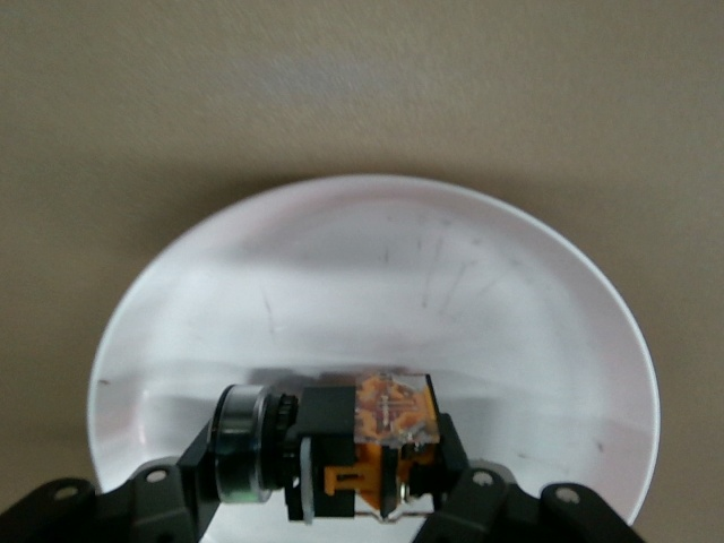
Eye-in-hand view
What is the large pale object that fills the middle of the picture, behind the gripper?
It is a plate or shallow dish with scuff marks on it.
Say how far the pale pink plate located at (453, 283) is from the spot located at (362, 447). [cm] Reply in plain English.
The vector from the pale pink plate located at (453, 283) to the spot located at (362, 447) has a length of 5.7 centimeters.
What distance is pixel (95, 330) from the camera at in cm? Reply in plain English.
The picture puts pixel (95, 330) at a depth of 15.0 centimeters.
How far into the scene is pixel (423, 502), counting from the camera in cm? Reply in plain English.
Pixel (423, 502) lies at roughly 13.9 centimeters from the camera.
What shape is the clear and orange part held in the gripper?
It is boxy, with roughly straight sides and corners.
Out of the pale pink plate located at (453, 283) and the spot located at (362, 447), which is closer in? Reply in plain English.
Of the pale pink plate located at (453, 283) and the spot located at (362, 447), the shallower in depth is the spot located at (362, 447).
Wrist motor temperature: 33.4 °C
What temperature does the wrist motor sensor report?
33.4 °C
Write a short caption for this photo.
A robot gripper holds a small black, orange and clear device over a pale plate on a tan surface.
